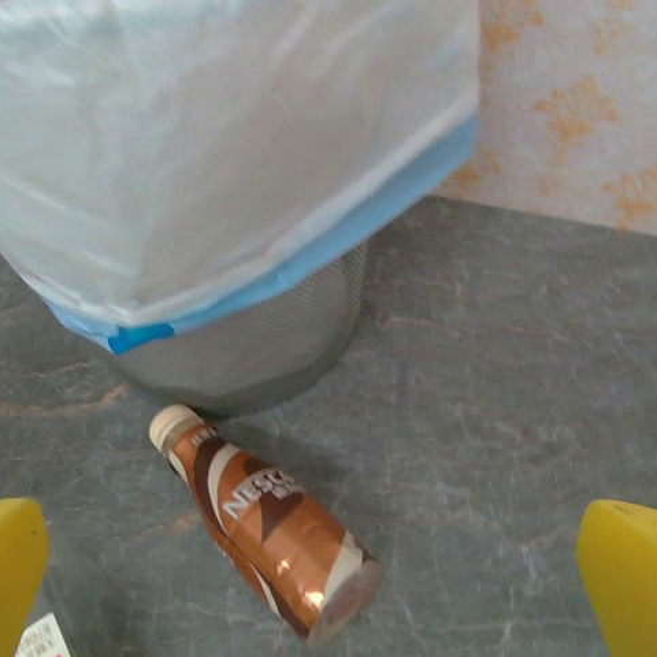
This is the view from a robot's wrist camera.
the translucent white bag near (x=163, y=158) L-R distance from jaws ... Left 5 centimeters
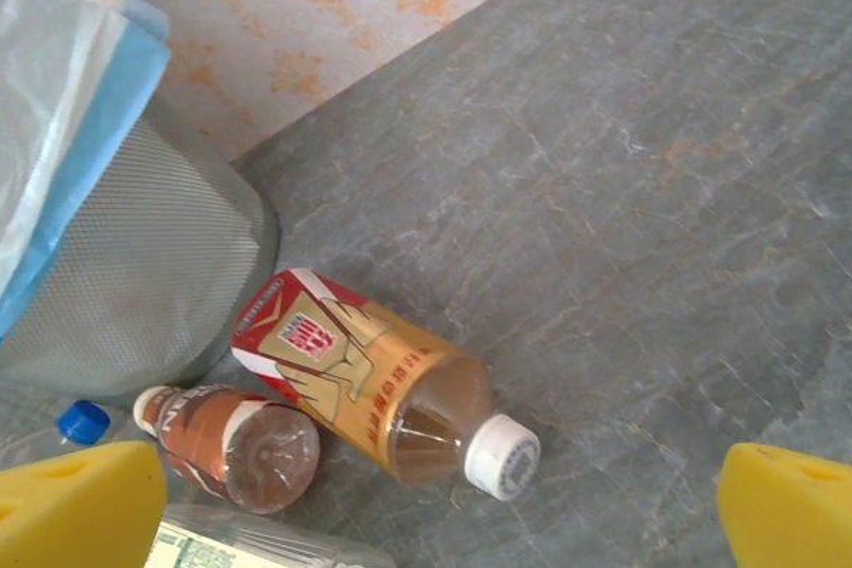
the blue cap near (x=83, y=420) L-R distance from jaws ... Left 25 centimeters
